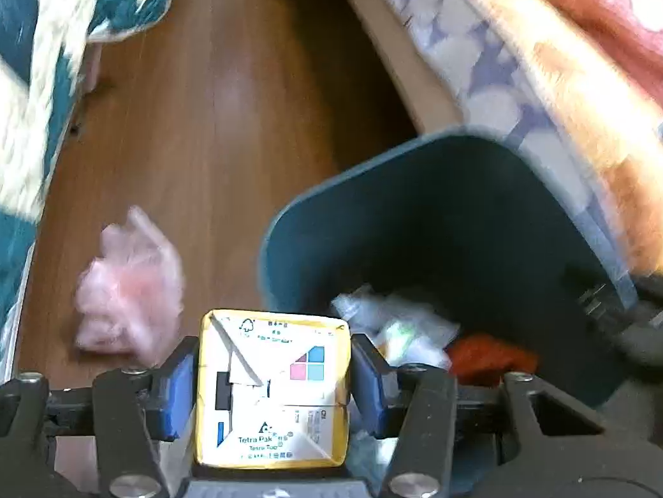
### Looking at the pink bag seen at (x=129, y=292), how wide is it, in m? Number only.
0.098

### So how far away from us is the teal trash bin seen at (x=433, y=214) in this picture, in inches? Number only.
15.6

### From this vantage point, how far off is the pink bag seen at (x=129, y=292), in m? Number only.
0.450

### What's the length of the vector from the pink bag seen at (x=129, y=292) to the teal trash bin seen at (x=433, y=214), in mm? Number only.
294

